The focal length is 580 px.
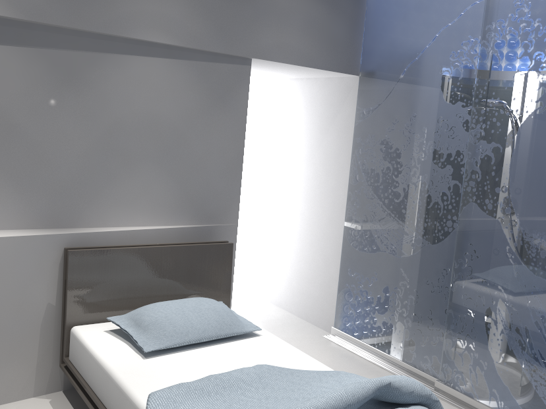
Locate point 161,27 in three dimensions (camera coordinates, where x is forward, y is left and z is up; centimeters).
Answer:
(335, 65, 103)

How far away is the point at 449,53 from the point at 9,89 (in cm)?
259

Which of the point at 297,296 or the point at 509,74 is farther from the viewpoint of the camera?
the point at 297,296

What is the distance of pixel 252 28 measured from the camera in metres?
3.73

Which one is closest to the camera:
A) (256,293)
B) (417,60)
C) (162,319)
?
(162,319)

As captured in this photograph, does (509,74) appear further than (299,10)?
No

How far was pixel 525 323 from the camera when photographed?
326 cm

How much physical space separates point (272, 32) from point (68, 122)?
4.80ft

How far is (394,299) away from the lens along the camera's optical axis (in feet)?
13.3

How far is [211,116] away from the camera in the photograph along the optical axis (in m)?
3.69

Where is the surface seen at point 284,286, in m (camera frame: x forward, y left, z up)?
(5.12, -0.10, -0.71)

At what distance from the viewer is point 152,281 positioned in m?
3.38

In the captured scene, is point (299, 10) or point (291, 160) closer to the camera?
point (299, 10)

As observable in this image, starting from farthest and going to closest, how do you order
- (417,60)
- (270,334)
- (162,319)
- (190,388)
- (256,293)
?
1. (256,293)
2. (417,60)
3. (270,334)
4. (162,319)
5. (190,388)

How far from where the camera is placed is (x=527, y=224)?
324cm

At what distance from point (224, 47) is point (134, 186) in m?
1.03

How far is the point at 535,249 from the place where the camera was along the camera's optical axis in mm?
3207

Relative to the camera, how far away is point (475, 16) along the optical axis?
3.52 metres

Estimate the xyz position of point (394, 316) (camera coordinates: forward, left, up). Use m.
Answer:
(4.06, -0.83, -0.77)

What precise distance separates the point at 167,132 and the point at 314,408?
199 centimetres

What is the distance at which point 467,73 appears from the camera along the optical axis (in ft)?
11.7

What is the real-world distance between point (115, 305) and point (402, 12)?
2.67 m

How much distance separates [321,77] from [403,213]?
1381mm
